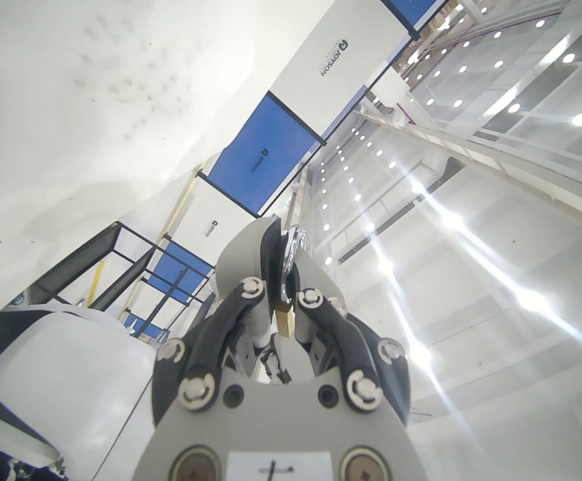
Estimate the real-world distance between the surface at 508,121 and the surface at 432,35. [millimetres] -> 5778 millimetres
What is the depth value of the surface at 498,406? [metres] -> 5.377 metres
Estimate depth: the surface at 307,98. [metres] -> 2.728 metres
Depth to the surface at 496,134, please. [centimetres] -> 749.1 centimetres
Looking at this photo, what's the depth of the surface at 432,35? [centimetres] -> 952.1 centimetres
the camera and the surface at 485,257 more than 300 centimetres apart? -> yes
